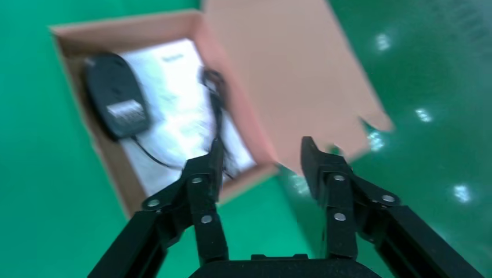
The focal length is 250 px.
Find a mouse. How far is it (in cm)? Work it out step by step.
Pixel: (116, 95)
Opposite edges: (99, 54), (132, 136)
Span in the image = √((132 − 99)² + (136 − 54)²) = 88 px
Actual span ≈ 10.3 cm
Distance = focal length × actual span / span in the image = 250 × 10.3 / 88 = 29.3 cm
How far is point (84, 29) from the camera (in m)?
0.265
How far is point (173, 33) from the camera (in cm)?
34.8
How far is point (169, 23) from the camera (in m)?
0.324
